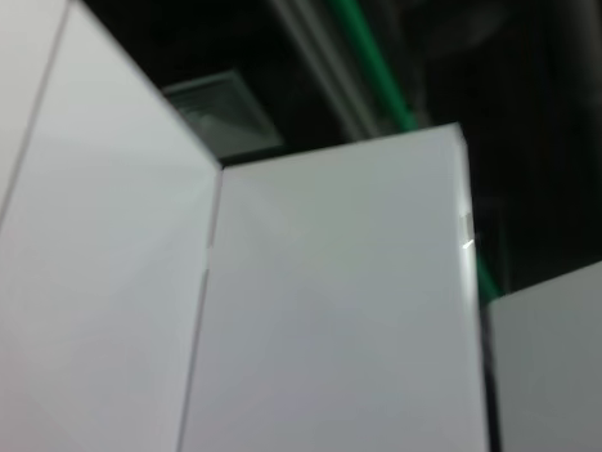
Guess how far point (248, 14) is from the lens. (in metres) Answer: 3.13 meters
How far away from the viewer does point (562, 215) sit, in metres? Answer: 5.05 meters
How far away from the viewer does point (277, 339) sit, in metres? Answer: 1.10 meters
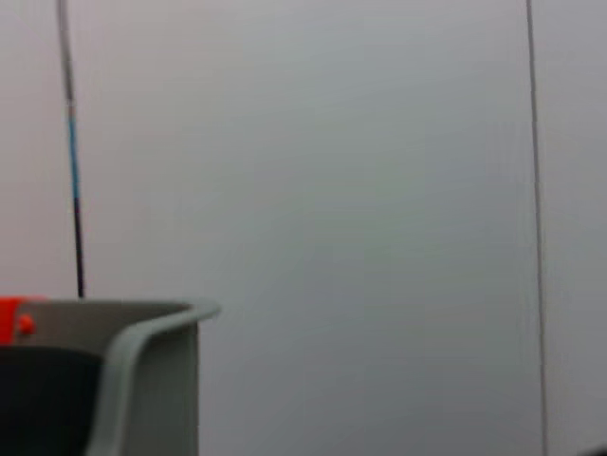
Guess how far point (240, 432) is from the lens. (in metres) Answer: 0.49 meters
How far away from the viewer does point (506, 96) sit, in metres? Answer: 0.56 meters
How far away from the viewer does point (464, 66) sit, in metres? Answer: 0.54 meters
